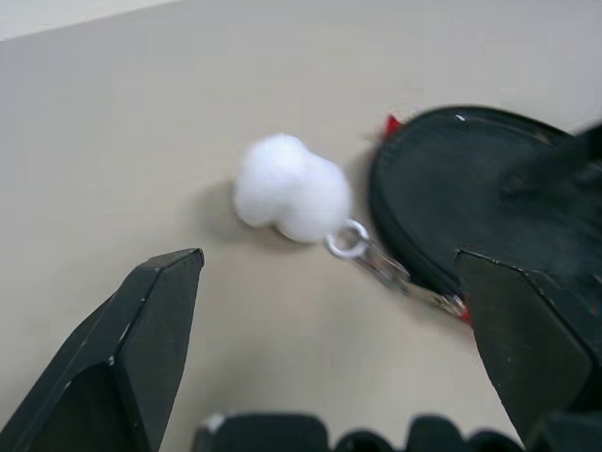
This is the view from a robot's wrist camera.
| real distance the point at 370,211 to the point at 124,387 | 0.180 m |
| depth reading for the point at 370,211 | 0.223 m |
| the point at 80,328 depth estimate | 0.065 m |
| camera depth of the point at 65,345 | 0.062 m |
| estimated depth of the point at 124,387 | 0.060 m |
